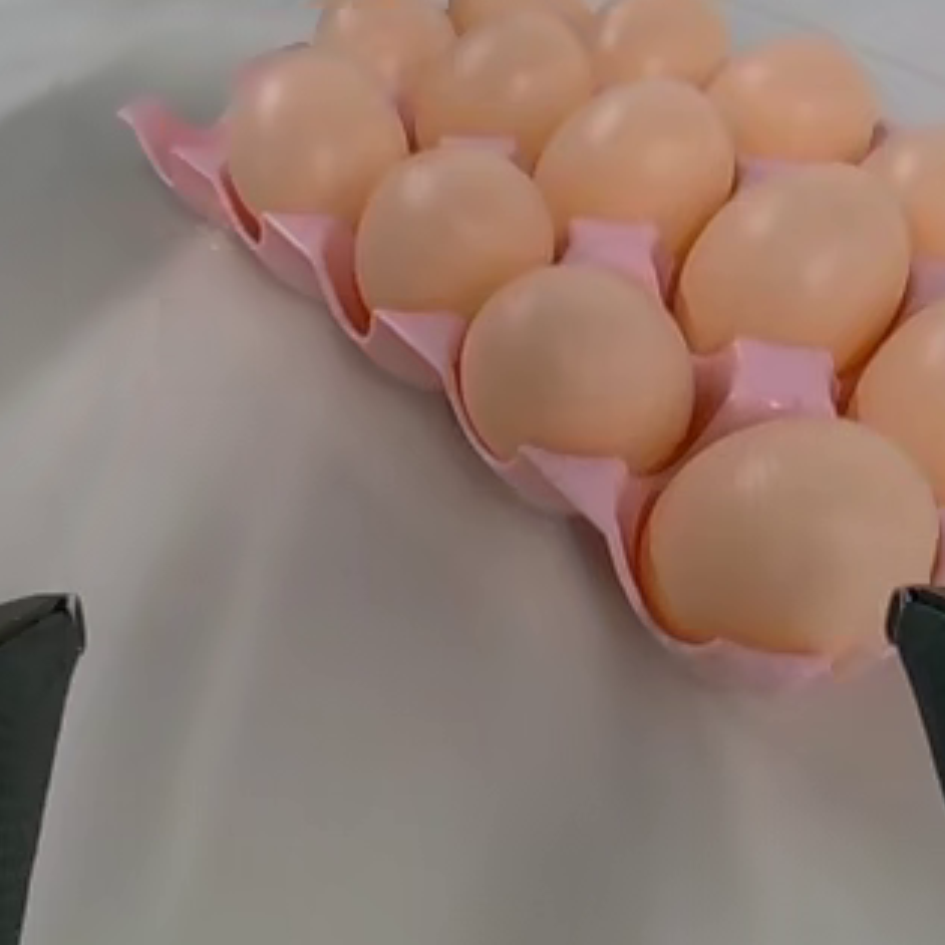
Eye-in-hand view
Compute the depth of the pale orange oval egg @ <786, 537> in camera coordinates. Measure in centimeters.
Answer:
Measured from the camera, the pale orange oval egg @ <786, 537> is 16.9 cm away.
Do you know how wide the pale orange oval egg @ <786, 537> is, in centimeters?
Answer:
Side to side, the width of the pale orange oval egg @ <786, 537> is about 4.2 cm.
